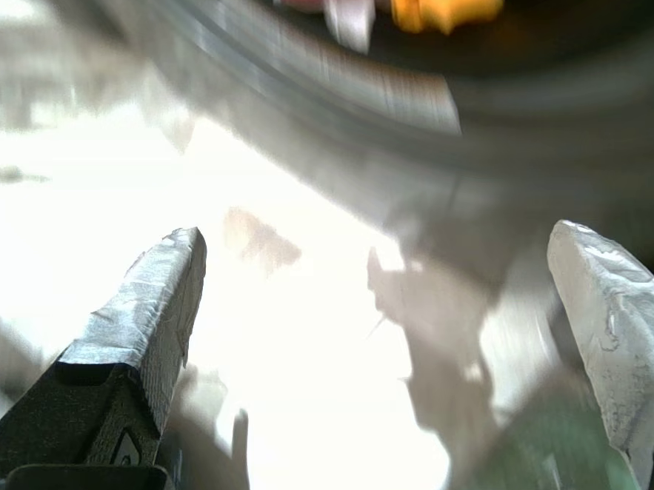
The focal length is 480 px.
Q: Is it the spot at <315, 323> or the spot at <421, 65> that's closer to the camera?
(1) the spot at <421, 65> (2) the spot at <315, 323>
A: 1
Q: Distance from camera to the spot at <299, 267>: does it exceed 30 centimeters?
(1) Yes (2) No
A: 1
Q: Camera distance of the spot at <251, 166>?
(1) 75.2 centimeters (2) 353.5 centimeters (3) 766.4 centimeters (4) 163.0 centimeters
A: 1
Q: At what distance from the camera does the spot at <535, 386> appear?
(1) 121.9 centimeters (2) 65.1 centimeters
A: 2
